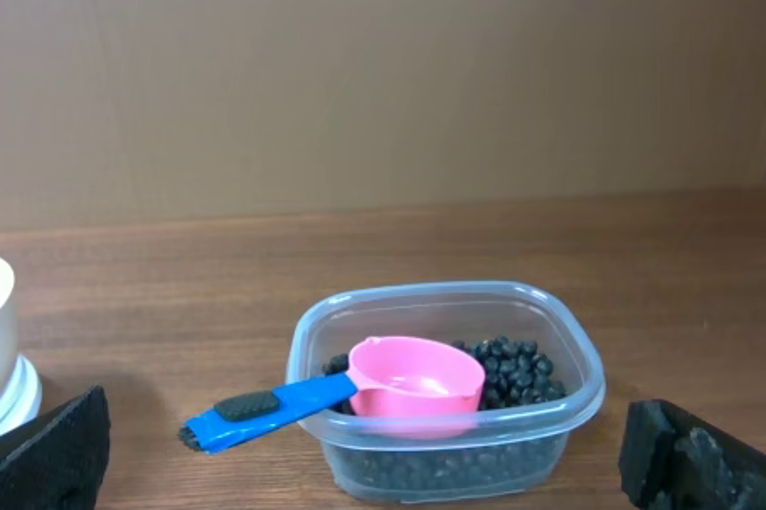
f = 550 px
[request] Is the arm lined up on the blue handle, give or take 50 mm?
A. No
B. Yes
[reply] A
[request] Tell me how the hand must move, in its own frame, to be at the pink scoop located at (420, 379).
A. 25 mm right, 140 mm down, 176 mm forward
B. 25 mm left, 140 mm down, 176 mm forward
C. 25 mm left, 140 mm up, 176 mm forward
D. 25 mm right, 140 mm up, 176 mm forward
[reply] A
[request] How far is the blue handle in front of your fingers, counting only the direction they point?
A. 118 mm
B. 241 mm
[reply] A
